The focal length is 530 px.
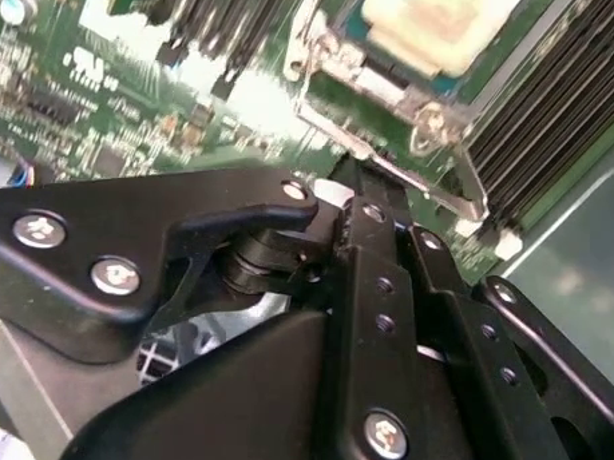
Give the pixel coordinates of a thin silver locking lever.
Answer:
(401, 173)

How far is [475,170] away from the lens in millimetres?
203

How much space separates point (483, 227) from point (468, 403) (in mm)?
133

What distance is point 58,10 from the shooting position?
0.183 metres

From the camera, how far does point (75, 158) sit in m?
0.215

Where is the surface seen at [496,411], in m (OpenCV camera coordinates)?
(0.027, 0.026, 0.075)

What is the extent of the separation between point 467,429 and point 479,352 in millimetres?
13

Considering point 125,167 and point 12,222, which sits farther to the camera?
point 125,167

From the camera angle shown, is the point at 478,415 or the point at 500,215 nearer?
the point at 478,415

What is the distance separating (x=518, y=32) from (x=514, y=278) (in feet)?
0.329

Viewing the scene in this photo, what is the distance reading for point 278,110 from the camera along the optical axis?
19.8cm

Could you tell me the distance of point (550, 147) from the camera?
0.197 metres

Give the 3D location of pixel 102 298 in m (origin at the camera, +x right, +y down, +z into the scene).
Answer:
(-0.025, 0.008, 0.067)

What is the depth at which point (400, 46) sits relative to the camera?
176 millimetres

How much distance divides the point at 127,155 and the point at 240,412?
16.9 cm

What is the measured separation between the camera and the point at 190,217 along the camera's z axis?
9.0 cm

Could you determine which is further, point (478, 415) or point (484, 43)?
point (484, 43)

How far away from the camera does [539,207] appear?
21.2 centimetres
